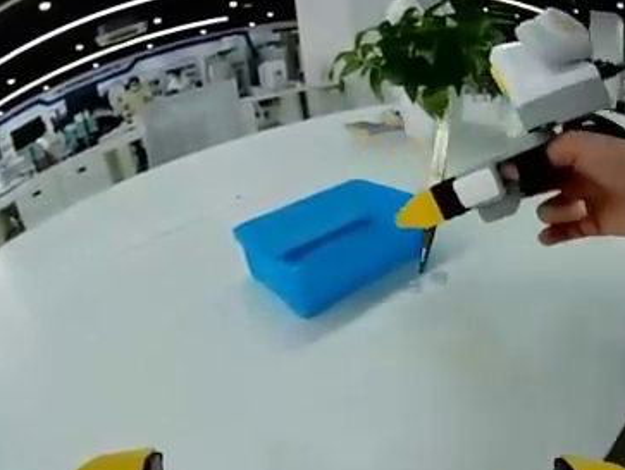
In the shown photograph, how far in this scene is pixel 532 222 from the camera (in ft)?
1.256

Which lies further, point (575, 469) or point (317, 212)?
point (317, 212)

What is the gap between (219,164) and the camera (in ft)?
2.810

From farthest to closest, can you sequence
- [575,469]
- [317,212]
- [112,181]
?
[112,181] > [317,212] > [575,469]

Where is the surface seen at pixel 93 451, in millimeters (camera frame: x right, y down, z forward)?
(-177, 156, 206)

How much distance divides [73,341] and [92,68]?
18.094 ft

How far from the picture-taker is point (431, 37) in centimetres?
60.8

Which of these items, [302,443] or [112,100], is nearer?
[302,443]

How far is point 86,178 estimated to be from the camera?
2201 millimetres

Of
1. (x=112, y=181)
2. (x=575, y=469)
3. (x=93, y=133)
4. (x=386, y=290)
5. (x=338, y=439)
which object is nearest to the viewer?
(x=575, y=469)

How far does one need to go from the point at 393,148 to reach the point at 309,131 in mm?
358

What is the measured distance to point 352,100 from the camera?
10.389 ft

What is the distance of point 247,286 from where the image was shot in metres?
0.364

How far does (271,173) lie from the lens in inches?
27.76

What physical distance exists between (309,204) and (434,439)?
0.282 metres

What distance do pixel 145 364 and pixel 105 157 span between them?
8.256ft

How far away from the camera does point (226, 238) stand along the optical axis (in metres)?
0.476

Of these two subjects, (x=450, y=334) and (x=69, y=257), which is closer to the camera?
(x=450, y=334)

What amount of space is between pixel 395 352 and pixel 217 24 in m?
5.654

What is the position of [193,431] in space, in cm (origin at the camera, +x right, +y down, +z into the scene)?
(-8.8, 13.3, 21.8)

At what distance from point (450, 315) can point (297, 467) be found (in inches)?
6.67

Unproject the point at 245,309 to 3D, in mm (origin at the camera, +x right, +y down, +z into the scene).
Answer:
(-64, 68, 332)

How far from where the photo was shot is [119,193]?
852mm
